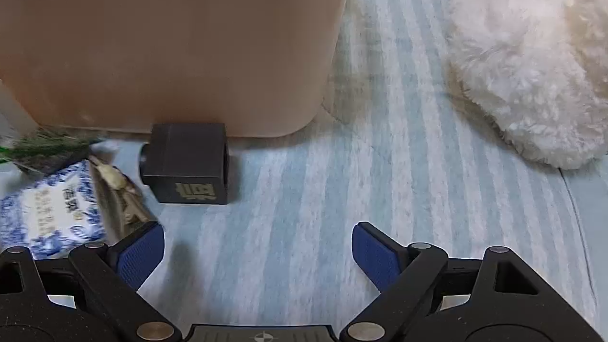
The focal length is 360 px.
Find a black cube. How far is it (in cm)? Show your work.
Pixel: (183, 162)
Edge pixels: (139, 162), (227, 164)
Apparent size = sqrt((227 - 139)**2 + (164 - 162)**2) = 88 px
Real size ~ 4.4 cm
Distance = focal length * real size / apparent size = 360 * 4.4 / 88 = 18.0 cm
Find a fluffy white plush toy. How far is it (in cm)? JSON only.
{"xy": [547, 43], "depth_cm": 15.9}
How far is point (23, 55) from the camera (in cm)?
14.9
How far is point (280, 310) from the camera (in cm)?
15.3
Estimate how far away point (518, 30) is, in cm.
16.1
